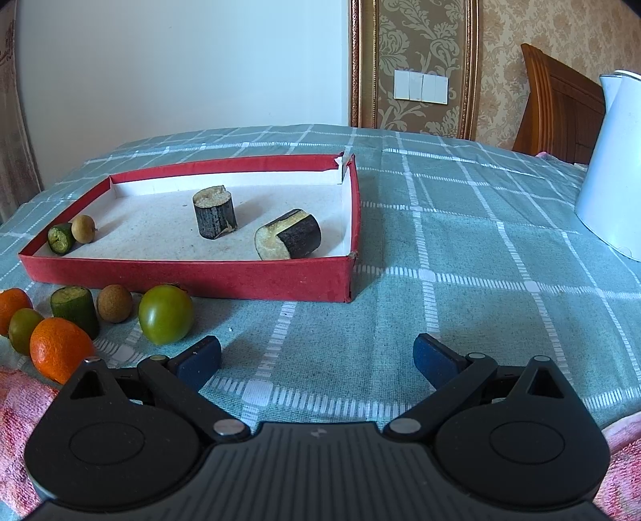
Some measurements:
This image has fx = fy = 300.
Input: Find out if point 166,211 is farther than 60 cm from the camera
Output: No
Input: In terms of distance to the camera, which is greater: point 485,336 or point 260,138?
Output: point 260,138
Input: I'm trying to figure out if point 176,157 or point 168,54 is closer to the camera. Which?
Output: point 176,157
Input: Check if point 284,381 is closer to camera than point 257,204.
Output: Yes
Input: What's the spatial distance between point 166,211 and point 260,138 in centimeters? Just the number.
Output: 30.6
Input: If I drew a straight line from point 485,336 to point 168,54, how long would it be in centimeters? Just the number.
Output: 102.2
